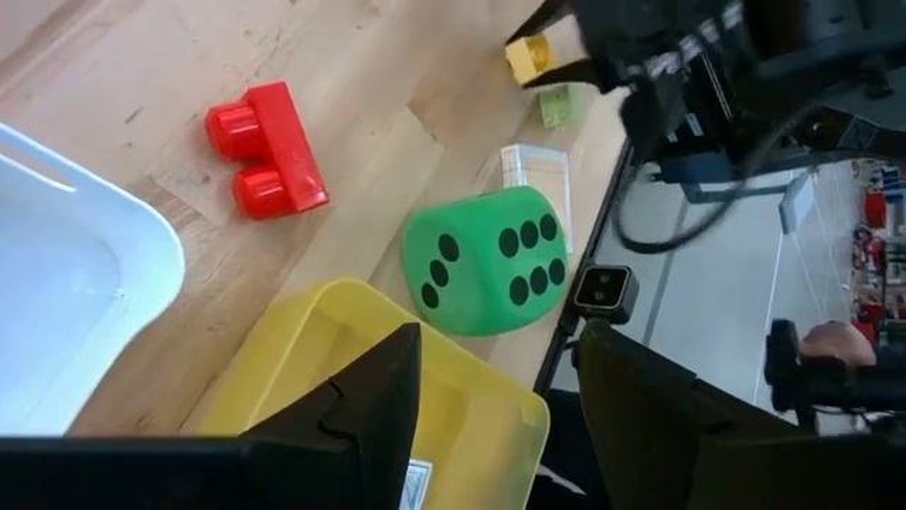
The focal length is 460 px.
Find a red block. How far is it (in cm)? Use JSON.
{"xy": [252, 126], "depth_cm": 21.8}
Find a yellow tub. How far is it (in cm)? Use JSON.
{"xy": [483, 415], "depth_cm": 32.8}
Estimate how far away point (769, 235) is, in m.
3.64
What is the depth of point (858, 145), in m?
0.60
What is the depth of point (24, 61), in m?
0.19
